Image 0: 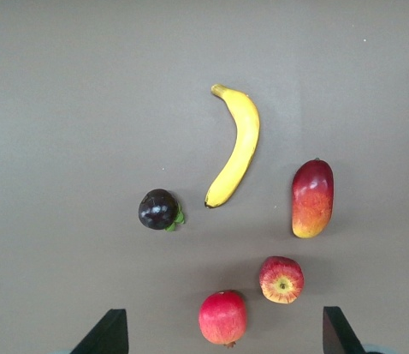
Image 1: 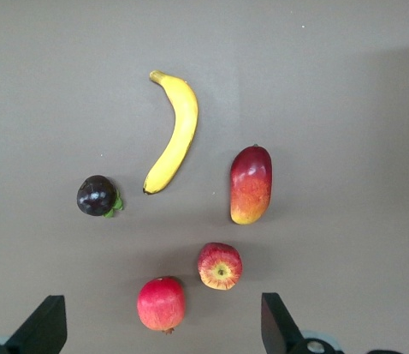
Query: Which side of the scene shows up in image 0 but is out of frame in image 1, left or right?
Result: left
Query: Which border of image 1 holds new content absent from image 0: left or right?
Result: right
